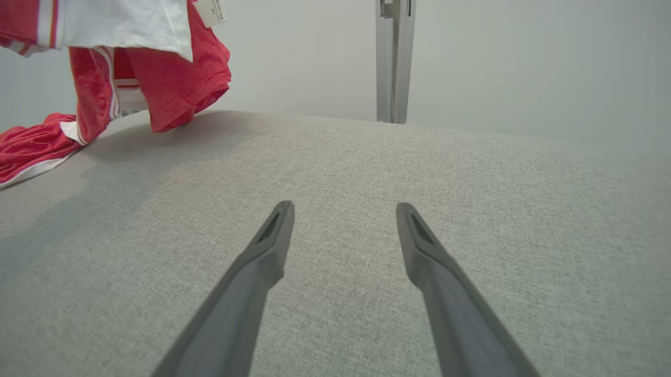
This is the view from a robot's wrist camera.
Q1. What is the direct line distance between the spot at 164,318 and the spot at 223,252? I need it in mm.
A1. I get 51 mm.

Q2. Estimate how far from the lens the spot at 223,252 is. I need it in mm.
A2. The spot at 223,252 sits about 185 mm away.

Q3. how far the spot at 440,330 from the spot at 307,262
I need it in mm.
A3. About 114 mm, straight-line.

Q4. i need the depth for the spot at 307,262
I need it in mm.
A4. The spot at 307,262 sits about 170 mm away.

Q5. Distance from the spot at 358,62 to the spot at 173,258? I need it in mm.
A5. I get 556 mm.

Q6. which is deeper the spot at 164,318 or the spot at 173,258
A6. I'd go with the spot at 173,258.

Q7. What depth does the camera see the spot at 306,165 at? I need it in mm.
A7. The depth is 264 mm.

